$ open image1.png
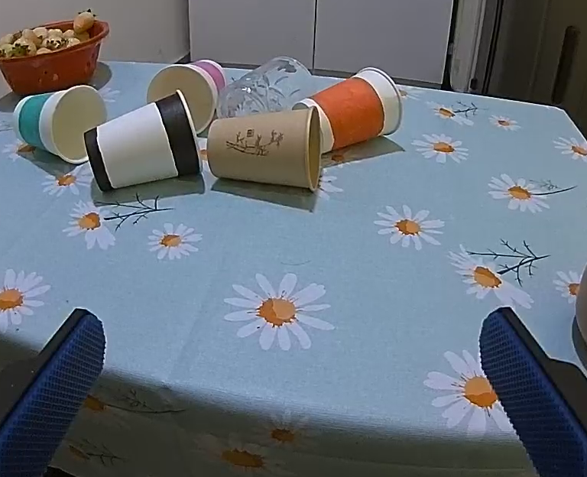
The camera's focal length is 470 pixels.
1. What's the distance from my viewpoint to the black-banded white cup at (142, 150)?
36.6 centimetres
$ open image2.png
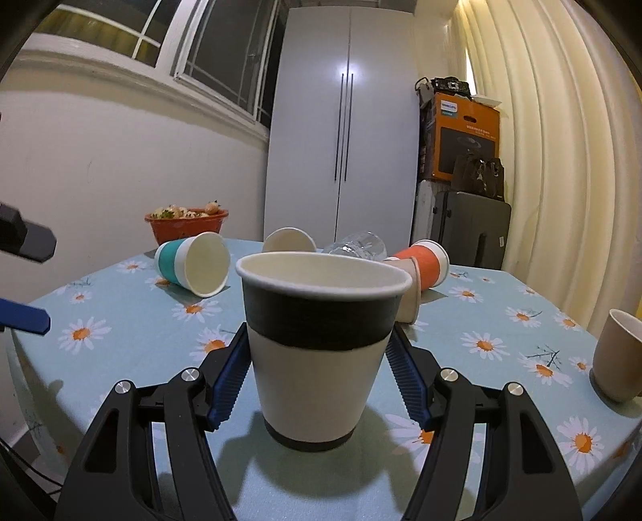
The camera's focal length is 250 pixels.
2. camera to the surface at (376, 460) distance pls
9.7 centimetres
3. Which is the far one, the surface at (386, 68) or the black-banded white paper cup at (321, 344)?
The surface at (386, 68)
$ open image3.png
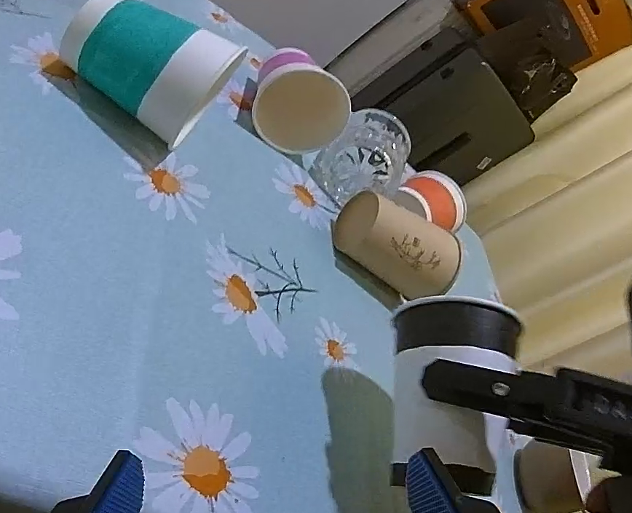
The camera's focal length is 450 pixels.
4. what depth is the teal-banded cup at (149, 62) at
20.8 centimetres
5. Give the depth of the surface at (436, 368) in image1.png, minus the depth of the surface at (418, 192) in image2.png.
-124.0 centimetres
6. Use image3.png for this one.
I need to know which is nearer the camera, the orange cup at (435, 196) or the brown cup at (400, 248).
The brown cup
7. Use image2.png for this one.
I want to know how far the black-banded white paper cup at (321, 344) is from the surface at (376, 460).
8.5 centimetres
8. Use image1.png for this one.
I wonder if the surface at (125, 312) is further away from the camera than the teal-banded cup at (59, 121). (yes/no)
No
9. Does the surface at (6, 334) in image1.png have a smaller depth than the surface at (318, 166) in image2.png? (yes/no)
Yes
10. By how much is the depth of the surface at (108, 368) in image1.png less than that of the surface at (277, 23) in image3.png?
124.9 centimetres
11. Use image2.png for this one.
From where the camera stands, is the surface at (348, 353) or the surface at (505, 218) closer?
The surface at (348, 353)
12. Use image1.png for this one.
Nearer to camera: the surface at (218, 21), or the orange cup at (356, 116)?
The orange cup at (356, 116)
